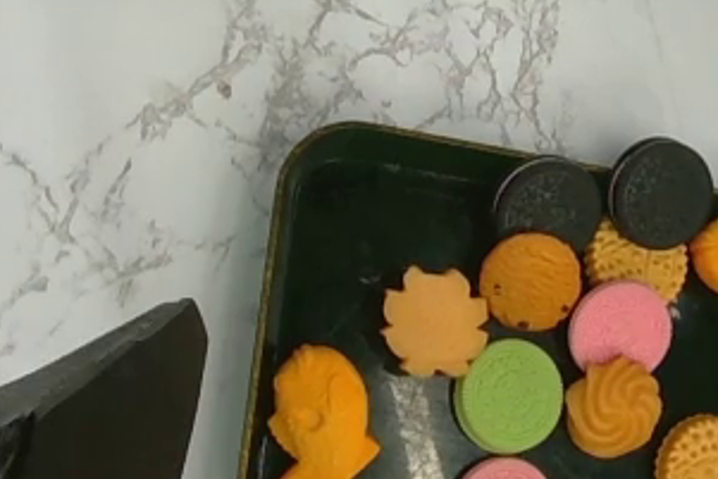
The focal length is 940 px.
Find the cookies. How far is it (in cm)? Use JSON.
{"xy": [521, 394], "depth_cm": 37.2}
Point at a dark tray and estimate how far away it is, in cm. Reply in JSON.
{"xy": [323, 175], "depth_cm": 36.9}
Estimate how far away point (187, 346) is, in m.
0.140
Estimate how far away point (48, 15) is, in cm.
34.6
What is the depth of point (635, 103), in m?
0.431
